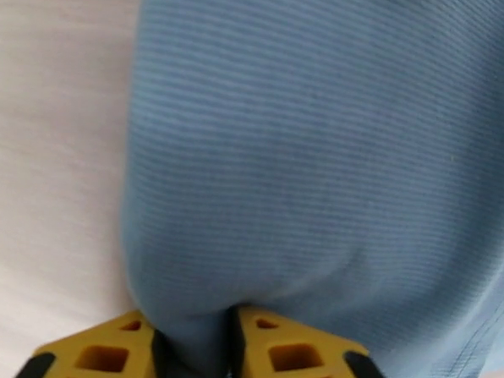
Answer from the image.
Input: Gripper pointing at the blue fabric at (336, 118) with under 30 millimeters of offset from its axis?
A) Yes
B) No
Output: B) No
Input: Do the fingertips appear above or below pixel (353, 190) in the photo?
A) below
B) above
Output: A) below
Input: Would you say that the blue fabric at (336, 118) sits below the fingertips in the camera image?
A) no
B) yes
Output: A) no
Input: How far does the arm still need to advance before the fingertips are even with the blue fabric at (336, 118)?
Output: 0.008 meters
